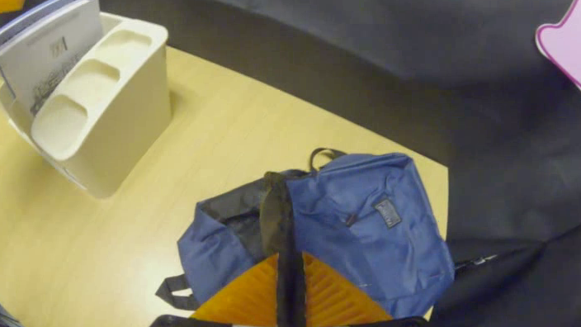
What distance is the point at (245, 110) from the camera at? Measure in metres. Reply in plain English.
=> In this image, the depth of the point at (245, 110) is roughly 0.516 metres.
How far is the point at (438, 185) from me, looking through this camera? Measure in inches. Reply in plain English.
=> The point at (438, 185) sits 20.7 inches from the camera.
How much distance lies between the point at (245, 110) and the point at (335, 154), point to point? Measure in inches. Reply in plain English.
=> Straight-line distance, the point at (245, 110) to the point at (335, 154): 7.8 inches.
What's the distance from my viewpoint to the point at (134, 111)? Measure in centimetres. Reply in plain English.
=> From the viewpoint of this photo, the point at (134, 111) is 32.0 centimetres away.
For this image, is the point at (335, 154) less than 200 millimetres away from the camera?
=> nope
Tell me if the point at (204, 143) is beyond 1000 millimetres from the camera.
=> nope
